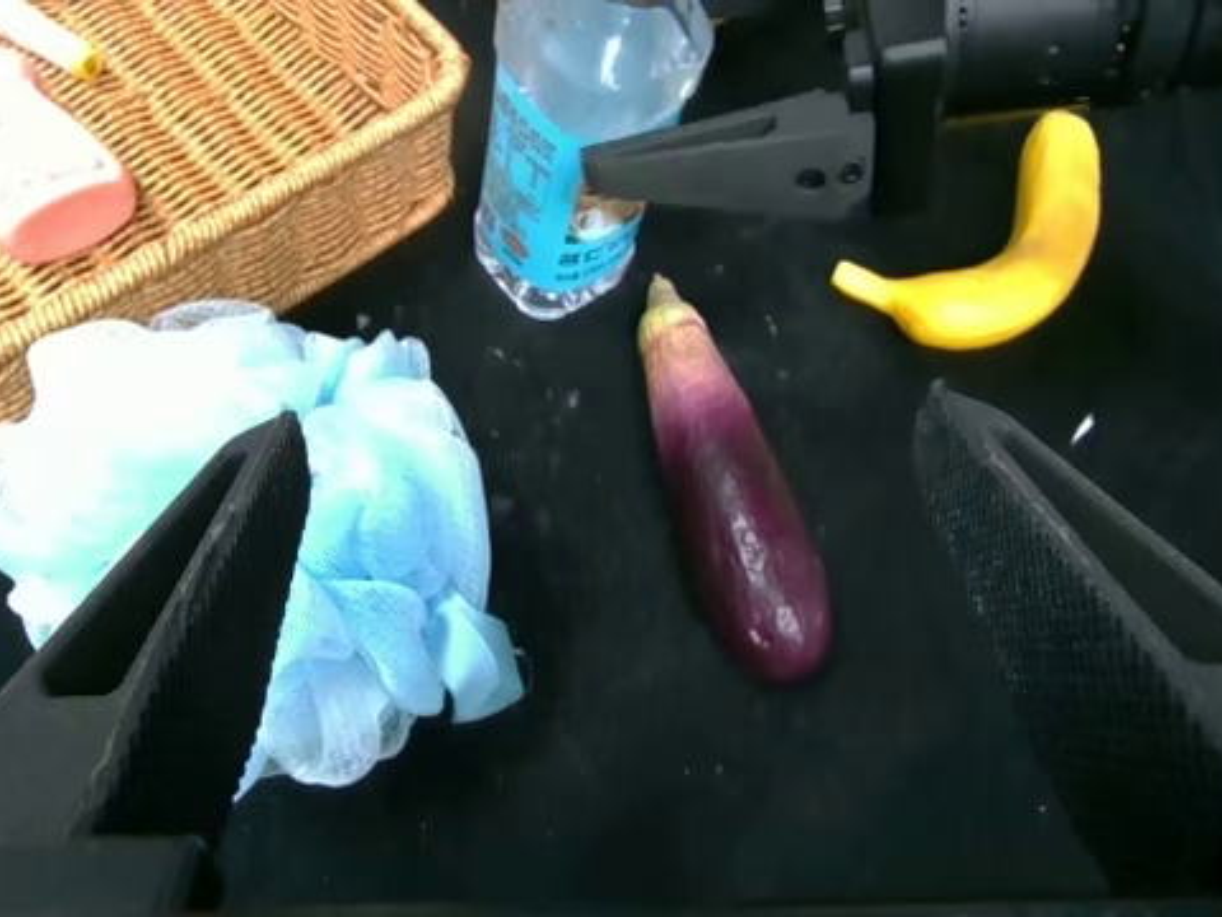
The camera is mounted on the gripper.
1. Suppose the eggplant is rotated so it points at the banana. Does it then point left or right in the camera's view?
Options: right | left
right
2. If this photo were flipped vertically, top to bottom, would the banana be on the left or right side of the eggplant?
Options: right | left
right
